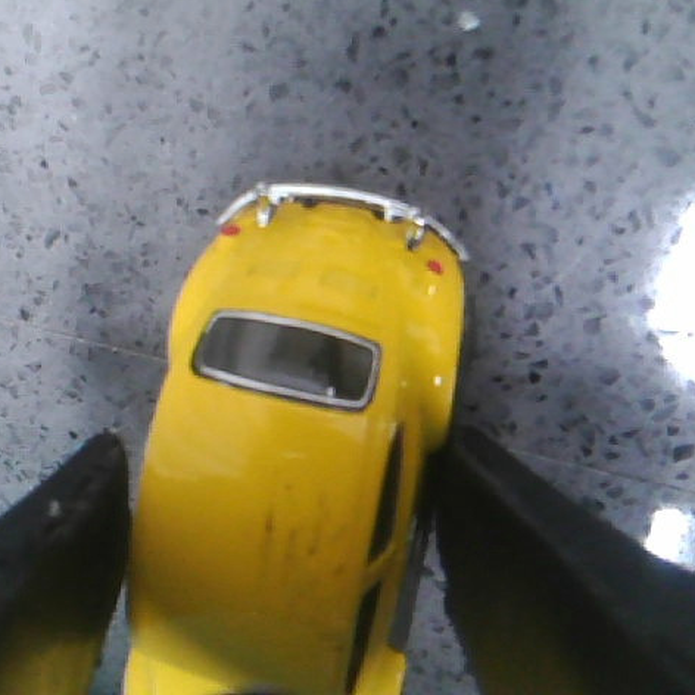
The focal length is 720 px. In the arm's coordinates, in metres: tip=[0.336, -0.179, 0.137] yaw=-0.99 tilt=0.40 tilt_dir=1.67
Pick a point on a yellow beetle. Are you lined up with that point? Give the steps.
Yellow beetle: pixel (304, 408)
Spot straight below the gripper: (275, 518)
Error right in the image: about 0.009 m
Error up in the image: about 0.025 m
Image right, in the arm's axes = (cos(yaw), sin(yaw)) = (cos(-0.99), sin(-0.99)) = (0.549, -0.836)
Image up, in the arm's axes = (-sin(yaw), cos(yaw)) = (0.836, 0.549)
Move = error right * image right + error up * image up = 0.009 * (0.549, -0.836) + 0.025 * (0.836, 0.549) = (0.026, 0.006) m
Target = tip + move = (0.336, -0.179) + (0.026, 0.006) = (0.362, -0.173) m
Length of the move = sqrt(0.026^2 + 0.006^2) = 0.027 m
Lined up (within 0.02 m)? 0.027 >= 0.02, so no
